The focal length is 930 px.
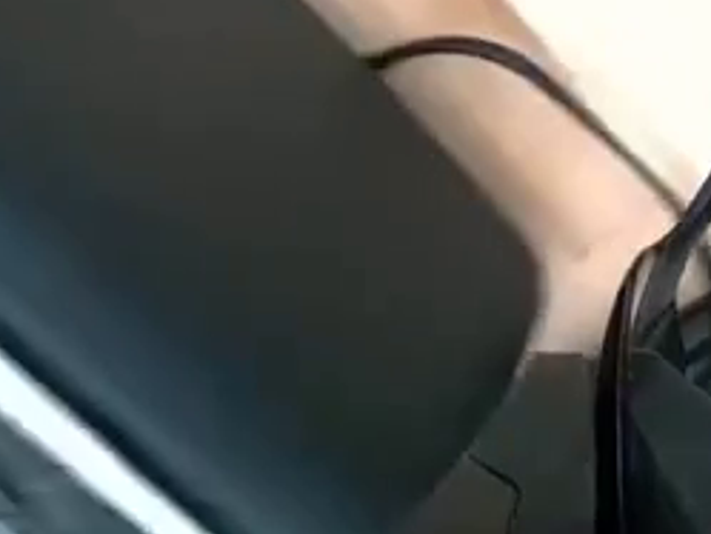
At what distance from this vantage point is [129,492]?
7.75 inches

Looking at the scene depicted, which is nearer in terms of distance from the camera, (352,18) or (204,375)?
(204,375)

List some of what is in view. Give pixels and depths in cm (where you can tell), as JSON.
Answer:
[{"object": "toaster", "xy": [38, 127], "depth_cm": 20.8}, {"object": "thin black cord", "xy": [672, 247]}]

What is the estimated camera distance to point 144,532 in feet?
0.661

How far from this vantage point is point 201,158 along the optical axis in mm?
233

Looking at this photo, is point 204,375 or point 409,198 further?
point 409,198

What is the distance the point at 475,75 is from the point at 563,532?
0.891ft

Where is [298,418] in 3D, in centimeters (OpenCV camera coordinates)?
(-1.1, 3.3, 21.1)

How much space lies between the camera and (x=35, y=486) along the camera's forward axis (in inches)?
8.05

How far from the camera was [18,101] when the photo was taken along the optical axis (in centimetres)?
20.9

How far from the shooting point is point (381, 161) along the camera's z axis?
0.286 metres

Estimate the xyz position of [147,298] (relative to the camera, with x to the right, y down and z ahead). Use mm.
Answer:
(-42, 6, 202)

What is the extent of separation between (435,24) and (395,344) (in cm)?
12.6

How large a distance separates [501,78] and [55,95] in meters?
0.156

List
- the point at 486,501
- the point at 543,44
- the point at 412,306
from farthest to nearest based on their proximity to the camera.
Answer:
the point at 543,44
the point at 412,306
the point at 486,501

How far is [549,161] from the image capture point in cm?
32.5

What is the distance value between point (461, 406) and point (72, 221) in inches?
4.23

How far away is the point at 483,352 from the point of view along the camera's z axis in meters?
0.268
